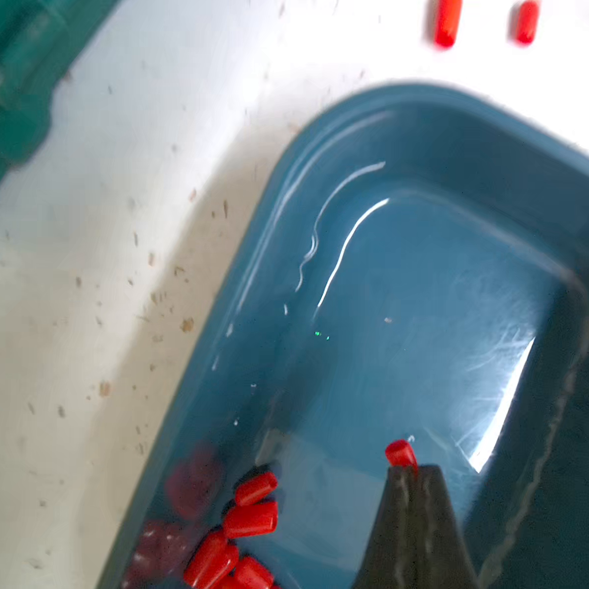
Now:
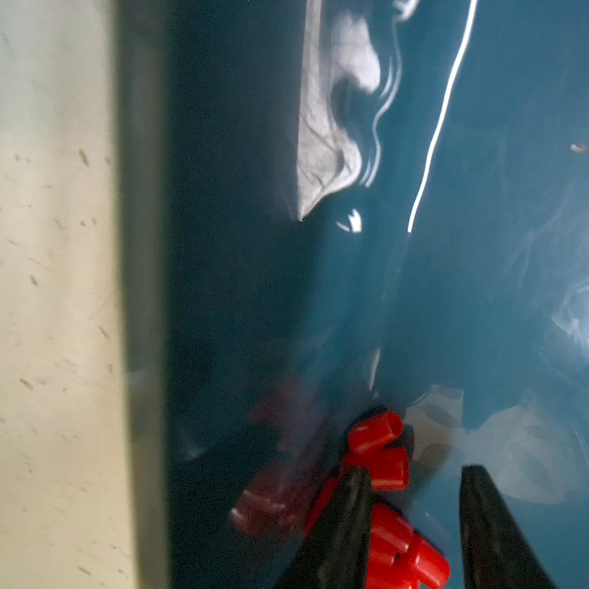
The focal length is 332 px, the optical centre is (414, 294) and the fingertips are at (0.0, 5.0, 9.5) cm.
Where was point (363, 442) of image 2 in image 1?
[245, 495]
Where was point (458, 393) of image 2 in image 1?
[320, 454]
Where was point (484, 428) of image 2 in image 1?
[336, 484]
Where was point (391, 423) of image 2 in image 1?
[269, 480]
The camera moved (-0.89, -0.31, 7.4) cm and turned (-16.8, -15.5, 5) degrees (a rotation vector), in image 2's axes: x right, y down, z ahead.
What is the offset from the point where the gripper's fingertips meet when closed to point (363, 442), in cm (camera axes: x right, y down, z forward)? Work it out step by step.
Match in image 1: (245, 495)
Lens distortion: small, but non-square pixels can throw off triangulation
Depth by eye: about 10.9 cm
Right of the camera: about -1.7 cm
Down from the camera: about 4.6 cm
Offset = (right, down, depth) - fingertips = (-1.7, 4.6, 10.9) - (0.0, 5.0, 9.5) = (-1.7, -0.4, 1.4) cm
Between the fingers? maybe
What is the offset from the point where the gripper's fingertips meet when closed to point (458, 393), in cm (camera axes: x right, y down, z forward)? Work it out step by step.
Match in image 1: (320, 454)
Lens distortion: small, but non-square pixels can throw off triangulation
Depth by eye: about 10.5 cm
Right of the camera: about 1.4 cm
Down from the camera: about 2.9 cm
Offset = (right, down, depth) - fingertips = (1.4, 2.9, 10.5) - (0.0, 5.0, 9.5) = (1.4, -2.1, 1.0) cm
Between the fingers? no
